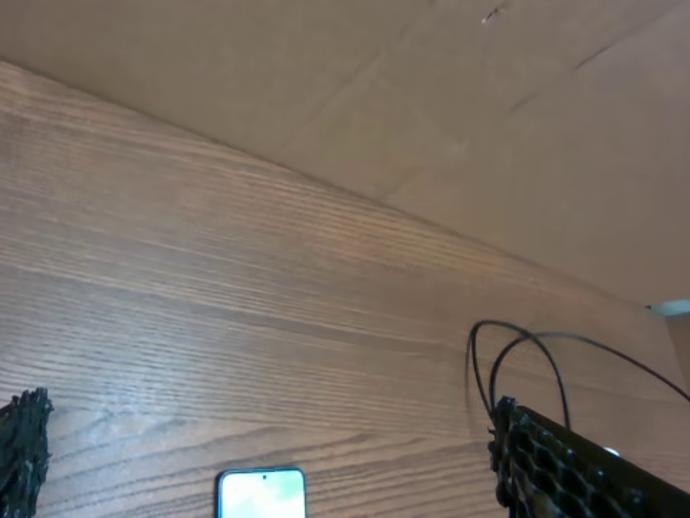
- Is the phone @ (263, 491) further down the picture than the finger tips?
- Yes.
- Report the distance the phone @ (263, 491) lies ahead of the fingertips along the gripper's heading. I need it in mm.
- 169 mm.
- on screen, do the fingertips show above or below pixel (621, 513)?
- Above.
